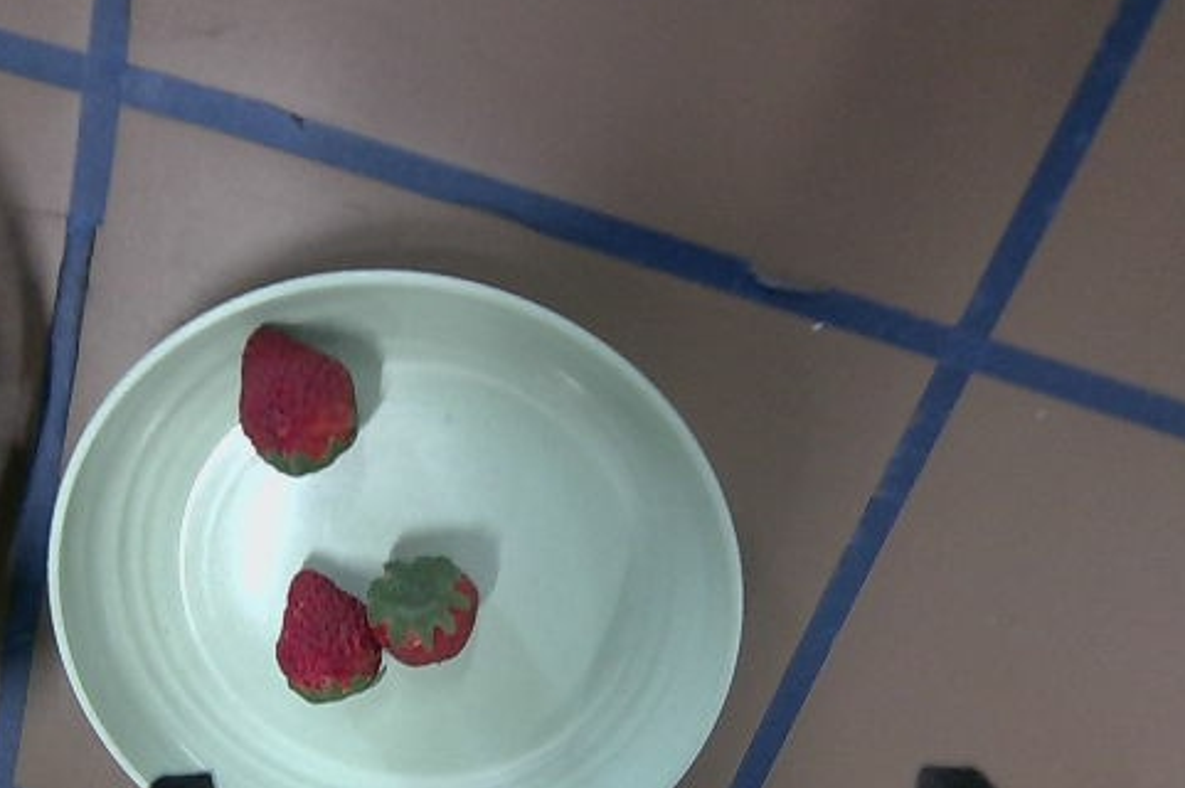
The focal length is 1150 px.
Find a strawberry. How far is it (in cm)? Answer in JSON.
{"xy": [299, 395], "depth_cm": 29.8}
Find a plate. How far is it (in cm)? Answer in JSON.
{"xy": [513, 451], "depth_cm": 32.5}
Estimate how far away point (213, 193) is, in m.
0.307
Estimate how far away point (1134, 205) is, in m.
0.296
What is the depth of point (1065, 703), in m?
0.358
